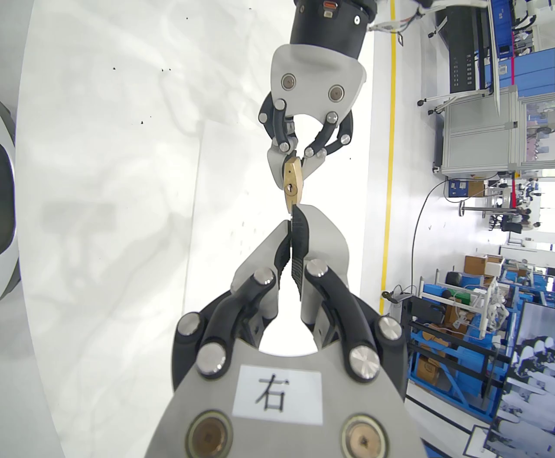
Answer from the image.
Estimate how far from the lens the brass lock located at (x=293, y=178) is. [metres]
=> Approx. 0.176 m.
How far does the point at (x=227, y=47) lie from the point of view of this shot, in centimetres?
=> Approx. 29.7 cm.
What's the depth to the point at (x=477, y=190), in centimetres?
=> Approx. 297.3 cm.
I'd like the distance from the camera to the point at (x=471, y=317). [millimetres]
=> Approx. 2297 mm.
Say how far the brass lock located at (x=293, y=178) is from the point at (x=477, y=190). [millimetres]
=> Approx. 4090 mm.
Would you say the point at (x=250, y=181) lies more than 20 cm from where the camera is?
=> Yes.
